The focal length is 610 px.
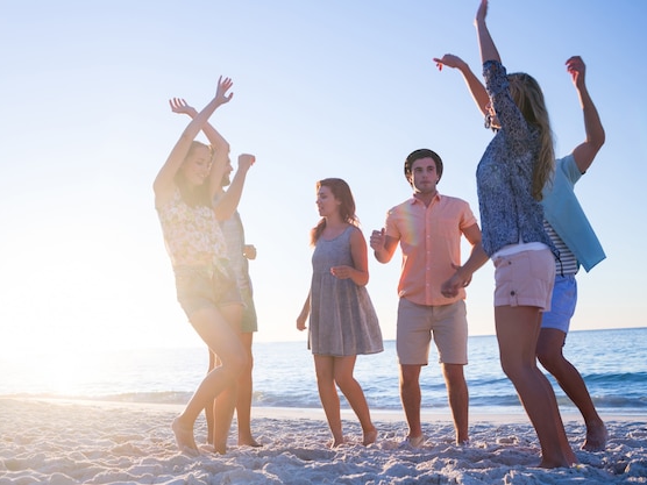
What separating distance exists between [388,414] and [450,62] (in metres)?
6.96

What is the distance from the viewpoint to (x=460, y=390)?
4.35 metres

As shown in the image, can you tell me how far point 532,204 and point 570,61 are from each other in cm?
132

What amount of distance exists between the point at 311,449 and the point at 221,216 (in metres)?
1.75

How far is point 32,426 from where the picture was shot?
680 centimetres

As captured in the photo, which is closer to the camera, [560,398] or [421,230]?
[421,230]

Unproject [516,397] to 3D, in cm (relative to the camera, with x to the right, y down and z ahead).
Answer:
(359, 289, 1144)

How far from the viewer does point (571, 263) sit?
378 cm

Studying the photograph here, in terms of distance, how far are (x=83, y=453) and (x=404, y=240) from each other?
2766mm

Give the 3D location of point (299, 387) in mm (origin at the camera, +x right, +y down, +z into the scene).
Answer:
(-660, 4017, 16852)

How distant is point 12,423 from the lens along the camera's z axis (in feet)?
22.9

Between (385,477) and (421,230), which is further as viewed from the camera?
(421,230)

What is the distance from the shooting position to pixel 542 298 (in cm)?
286

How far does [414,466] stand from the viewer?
129 inches

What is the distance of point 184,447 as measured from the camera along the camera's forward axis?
378 cm

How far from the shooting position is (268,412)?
1057 centimetres

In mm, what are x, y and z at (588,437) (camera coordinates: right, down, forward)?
(1687, 1246, 3916)

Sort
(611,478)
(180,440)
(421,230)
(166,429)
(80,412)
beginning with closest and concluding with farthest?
(611,478), (180,440), (421,230), (166,429), (80,412)

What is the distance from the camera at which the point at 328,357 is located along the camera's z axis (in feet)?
15.6

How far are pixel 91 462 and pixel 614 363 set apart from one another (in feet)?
70.6

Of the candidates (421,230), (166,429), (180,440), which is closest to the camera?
(180,440)

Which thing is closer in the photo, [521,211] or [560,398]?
[521,211]

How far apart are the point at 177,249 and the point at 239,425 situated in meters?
1.80
